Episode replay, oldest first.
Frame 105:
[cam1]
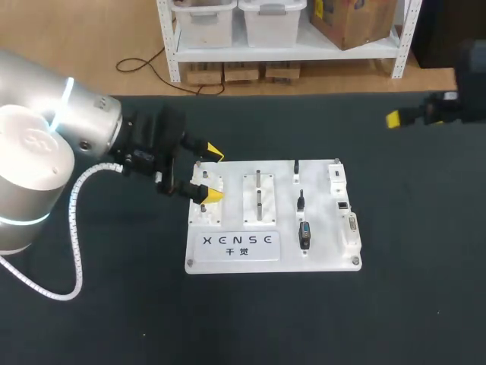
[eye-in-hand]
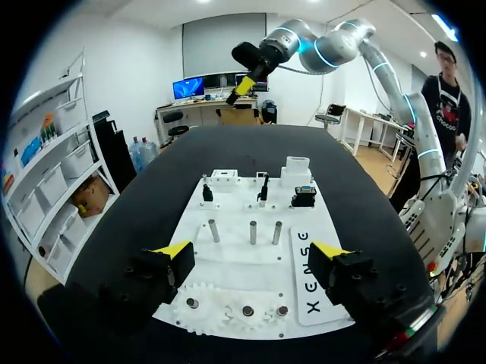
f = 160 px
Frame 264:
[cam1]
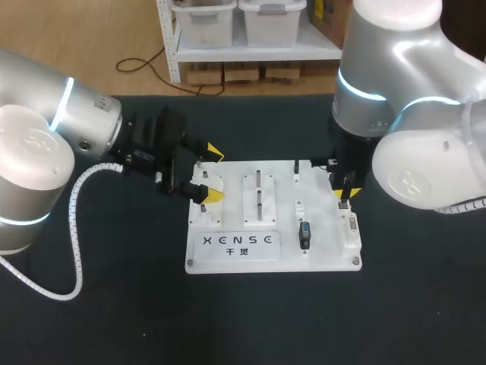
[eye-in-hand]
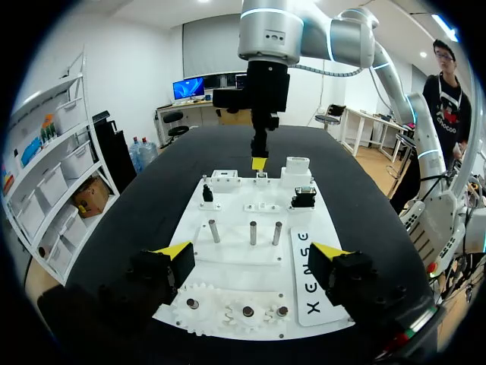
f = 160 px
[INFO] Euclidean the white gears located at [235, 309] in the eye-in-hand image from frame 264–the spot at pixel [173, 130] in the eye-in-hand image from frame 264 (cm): 221
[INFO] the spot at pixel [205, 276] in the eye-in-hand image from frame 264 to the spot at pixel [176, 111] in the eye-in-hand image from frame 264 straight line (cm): 291
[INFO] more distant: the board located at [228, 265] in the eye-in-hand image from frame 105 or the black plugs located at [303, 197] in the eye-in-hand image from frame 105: black plugs
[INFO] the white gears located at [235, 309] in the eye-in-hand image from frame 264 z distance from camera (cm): 13
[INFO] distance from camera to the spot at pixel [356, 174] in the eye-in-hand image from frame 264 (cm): 37
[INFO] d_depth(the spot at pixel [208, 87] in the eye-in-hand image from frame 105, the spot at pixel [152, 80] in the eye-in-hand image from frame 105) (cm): 85
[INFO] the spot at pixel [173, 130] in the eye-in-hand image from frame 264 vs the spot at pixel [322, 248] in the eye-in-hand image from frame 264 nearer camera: spot at pixel [322, 248] in the eye-in-hand image from frame 264
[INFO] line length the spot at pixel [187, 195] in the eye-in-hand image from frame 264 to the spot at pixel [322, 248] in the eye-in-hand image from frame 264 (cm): 28
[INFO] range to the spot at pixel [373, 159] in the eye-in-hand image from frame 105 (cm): 224
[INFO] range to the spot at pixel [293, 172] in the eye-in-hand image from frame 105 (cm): 31
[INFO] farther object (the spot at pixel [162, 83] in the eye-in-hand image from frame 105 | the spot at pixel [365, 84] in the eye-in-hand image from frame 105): spot at pixel [162, 83] in the eye-in-hand image from frame 105
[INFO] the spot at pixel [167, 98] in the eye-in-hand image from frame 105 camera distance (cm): 235
